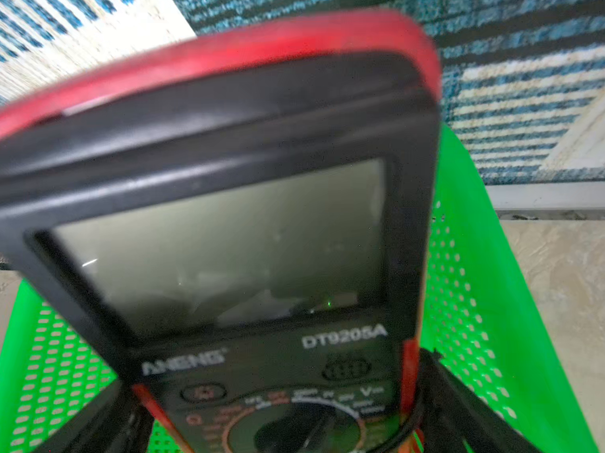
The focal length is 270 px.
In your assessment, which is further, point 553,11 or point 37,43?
point 37,43

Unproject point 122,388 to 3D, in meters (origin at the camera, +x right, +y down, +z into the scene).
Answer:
(-0.052, 0.043, 0.074)

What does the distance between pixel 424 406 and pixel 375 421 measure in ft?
0.063

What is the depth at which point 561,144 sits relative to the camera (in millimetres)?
200

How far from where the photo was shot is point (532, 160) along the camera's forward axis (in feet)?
0.715

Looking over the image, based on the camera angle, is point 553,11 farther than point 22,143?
Yes

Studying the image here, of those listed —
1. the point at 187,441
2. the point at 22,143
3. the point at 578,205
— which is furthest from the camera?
the point at 578,205

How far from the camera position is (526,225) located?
0.215 meters

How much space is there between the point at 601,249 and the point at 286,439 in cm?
24.0

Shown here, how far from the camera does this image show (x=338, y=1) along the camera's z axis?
0.128 metres

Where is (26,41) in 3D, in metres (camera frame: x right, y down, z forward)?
(-0.184, -0.115, 0.164)

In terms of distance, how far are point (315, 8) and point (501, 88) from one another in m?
0.117

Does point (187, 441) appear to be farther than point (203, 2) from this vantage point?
No

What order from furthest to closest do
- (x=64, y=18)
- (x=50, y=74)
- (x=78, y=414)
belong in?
(x=50, y=74) > (x=64, y=18) > (x=78, y=414)

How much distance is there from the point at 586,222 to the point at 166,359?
0.276 m

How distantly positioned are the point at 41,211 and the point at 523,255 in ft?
0.878

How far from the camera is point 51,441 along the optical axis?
5.9 centimetres

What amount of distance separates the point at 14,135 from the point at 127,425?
0.079 metres

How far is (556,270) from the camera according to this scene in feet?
0.660

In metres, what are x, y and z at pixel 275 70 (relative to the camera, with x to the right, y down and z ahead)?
(-0.005, -0.025, 0.045)

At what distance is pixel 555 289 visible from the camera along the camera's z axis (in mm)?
198

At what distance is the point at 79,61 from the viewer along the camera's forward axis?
175 millimetres

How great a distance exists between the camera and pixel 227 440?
0.287ft
